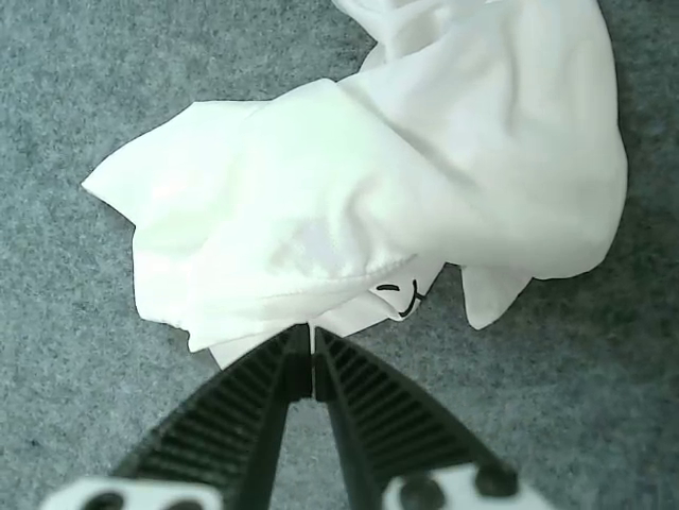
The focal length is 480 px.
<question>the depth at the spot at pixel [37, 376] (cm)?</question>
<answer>27</answer>
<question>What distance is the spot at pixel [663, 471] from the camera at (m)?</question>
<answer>0.20</answer>
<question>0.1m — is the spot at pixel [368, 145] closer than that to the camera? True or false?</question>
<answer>False.</answer>
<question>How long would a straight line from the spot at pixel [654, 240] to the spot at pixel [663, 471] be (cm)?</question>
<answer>10</answer>
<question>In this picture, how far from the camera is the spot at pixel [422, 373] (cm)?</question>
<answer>22</answer>
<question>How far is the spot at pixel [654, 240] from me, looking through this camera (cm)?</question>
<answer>20</answer>
